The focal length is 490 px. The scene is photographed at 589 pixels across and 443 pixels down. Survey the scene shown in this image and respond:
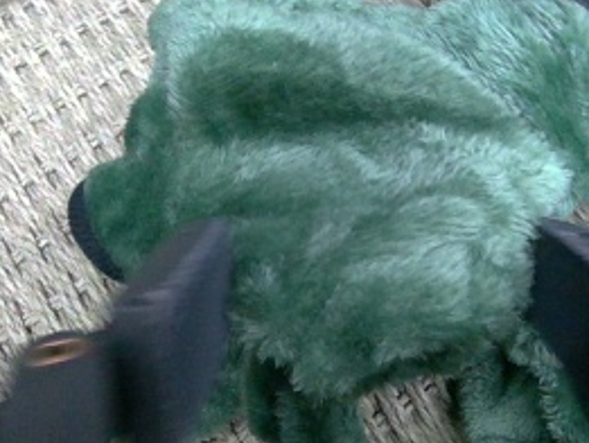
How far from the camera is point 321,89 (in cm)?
9.6

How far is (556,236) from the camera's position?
78 mm

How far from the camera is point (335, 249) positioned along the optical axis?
0.294ft

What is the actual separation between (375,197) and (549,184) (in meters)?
0.033

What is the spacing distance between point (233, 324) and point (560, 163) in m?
0.074

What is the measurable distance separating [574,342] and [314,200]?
1.95 inches

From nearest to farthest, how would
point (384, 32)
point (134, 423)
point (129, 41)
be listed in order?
1. point (134, 423)
2. point (384, 32)
3. point (129, 41)

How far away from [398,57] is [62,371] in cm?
8.6

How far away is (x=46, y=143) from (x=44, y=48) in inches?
1.77

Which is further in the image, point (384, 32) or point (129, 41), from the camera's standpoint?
point (129, 41)

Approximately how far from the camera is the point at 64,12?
0.740ft

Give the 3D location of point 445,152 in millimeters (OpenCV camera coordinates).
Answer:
(28, -13, 87)

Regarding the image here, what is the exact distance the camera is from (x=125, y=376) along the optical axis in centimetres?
6.7

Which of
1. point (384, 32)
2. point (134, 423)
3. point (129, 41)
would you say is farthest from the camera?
point (129, 41)

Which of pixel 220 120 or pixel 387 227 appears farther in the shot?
pixel 220 120

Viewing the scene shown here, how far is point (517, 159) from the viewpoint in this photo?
87mm

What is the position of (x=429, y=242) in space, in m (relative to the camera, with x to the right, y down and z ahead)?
(0.022, 0.003, 0.076)

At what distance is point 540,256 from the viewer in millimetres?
82

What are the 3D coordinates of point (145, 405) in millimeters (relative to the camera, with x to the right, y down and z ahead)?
(-20, 25, 67)

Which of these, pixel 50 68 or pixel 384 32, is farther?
pixel 50 68

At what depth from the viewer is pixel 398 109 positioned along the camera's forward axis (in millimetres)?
96

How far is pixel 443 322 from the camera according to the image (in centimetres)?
7.5
